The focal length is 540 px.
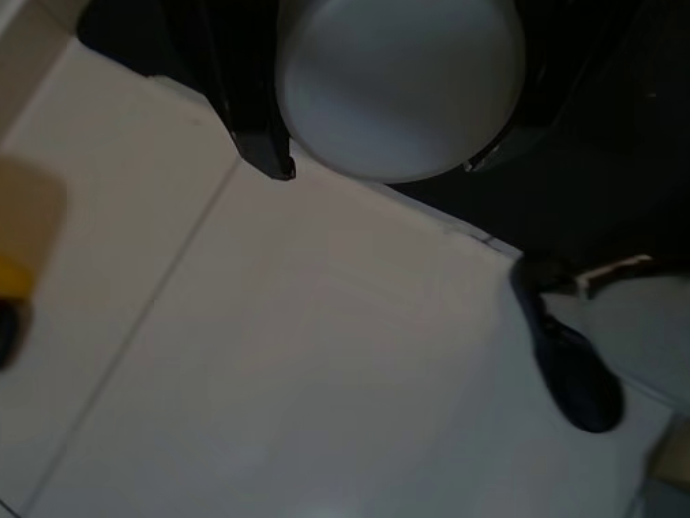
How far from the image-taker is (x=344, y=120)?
0.083 meters

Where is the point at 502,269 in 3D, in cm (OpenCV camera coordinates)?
(16.7, 1.0, 58.7)

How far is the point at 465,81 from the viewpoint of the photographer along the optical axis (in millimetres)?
78

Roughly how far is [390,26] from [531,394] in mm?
544

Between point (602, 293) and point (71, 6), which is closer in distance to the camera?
point (602, 293)

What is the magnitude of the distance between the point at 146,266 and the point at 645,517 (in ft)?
1.938

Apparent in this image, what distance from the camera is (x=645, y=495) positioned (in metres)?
0.534

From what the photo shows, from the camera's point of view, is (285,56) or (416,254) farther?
(416,254)

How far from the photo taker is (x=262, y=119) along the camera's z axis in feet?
0.269

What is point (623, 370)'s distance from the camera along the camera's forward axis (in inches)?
13.96

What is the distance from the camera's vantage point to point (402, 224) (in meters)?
0.605

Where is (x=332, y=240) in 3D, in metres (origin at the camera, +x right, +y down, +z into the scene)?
(-0.015, -0.022, 0.612)

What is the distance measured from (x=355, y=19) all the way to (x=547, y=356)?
0.545m

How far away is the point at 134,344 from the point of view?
0.636 m

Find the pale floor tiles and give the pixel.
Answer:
(302, 359)

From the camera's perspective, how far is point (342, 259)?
1.982 feet

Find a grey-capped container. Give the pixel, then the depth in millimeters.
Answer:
(398, 44), 73 millimeters

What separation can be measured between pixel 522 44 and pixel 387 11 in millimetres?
20

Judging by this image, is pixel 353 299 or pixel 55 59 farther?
pixel 55 59
